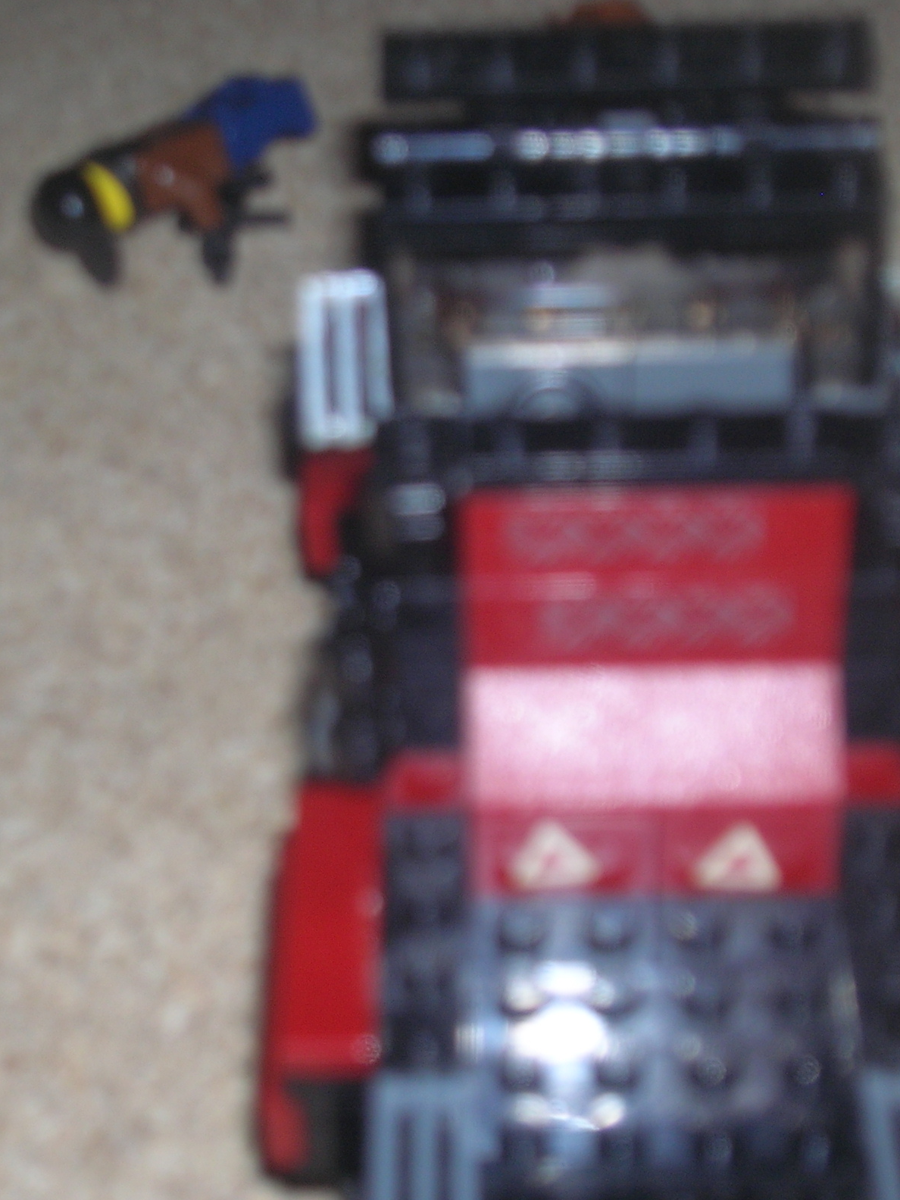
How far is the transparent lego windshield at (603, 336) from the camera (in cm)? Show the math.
Edges: (391, 336), (882, 324)
Real size ≈ 4.5 cm
Apparent size = sqrt((882 - 391)^2 + (336 - 324)^2) = 491 px
Focal length ≈ 2700 px
Depth = focal length * real size / apparent size = 2700 * 4.5 / 491 = 24.7 cm
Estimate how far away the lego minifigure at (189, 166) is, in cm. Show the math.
Edges: (39, 236), (307, 94)
Real size ≈ 4.1 cm
Apparent size = sqrt((307 - 39)^2 + (236 - 94)^2) = 303 px
Depth = focal length * real size / apparent size = 2700 * 4.1 / 303 = 36.5 cm
